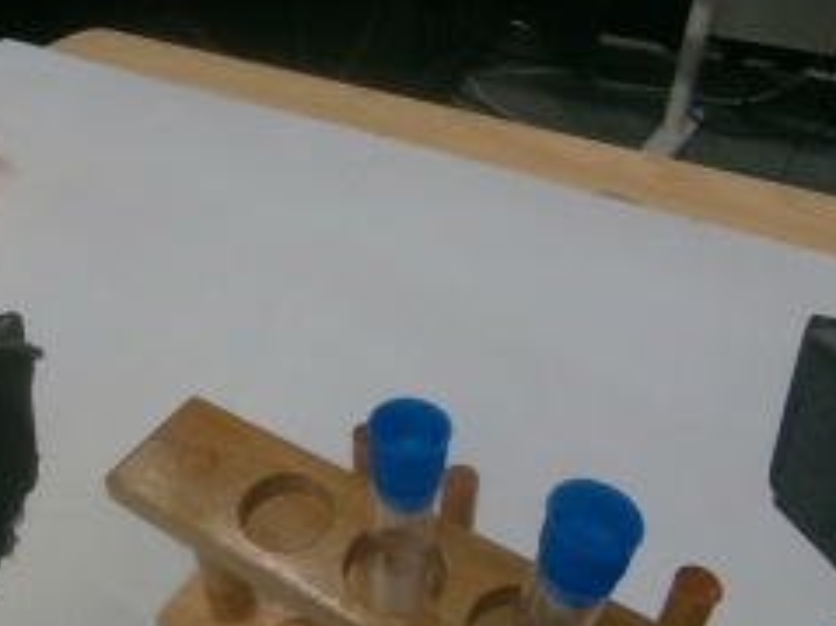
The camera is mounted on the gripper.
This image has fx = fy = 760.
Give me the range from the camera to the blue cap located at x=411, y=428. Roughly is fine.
15 cm
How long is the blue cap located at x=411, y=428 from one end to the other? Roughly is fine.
2 cm
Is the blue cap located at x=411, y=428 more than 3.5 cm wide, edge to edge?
no
